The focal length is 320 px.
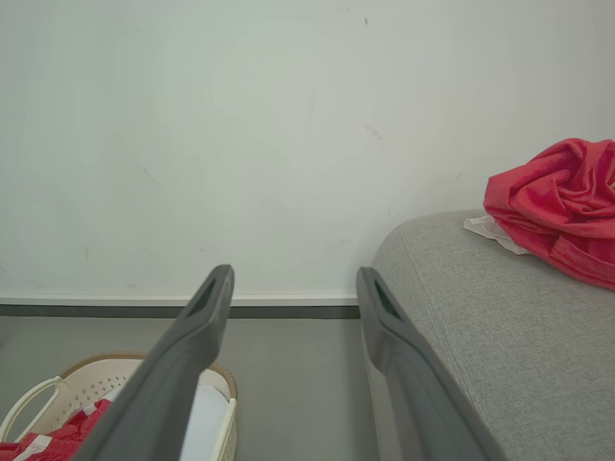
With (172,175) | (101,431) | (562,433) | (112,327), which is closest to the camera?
(101,431)

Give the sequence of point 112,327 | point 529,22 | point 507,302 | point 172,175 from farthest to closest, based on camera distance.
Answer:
point 112,327
point 172,175
point 529,22
point 507,302

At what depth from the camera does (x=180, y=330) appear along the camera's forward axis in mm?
77

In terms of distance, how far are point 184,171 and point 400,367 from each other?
607mm

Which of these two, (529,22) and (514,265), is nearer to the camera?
(514,265)

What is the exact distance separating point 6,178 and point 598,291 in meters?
0.967

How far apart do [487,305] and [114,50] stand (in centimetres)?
64.6

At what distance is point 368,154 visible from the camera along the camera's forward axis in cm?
57.6

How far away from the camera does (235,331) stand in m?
0.727

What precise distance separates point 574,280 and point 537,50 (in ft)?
1.303

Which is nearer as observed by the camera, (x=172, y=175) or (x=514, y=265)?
(x=514, y=265)

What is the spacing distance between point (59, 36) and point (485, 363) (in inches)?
29.19

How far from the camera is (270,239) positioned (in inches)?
26.06

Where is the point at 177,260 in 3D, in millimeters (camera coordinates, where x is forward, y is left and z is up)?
(695, 300, -67)

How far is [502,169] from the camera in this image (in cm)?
57.8

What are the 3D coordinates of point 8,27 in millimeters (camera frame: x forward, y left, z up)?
(496, 497, 340)

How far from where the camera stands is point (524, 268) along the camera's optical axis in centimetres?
31.4

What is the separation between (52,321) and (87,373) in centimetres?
42.7

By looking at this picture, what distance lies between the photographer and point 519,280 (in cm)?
30.1

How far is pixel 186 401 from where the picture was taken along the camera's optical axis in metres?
0.068

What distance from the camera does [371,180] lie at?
597 mm

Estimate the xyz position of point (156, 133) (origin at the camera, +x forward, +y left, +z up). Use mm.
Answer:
(570, 277, 177)

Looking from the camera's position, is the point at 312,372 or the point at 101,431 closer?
the point at 101,431
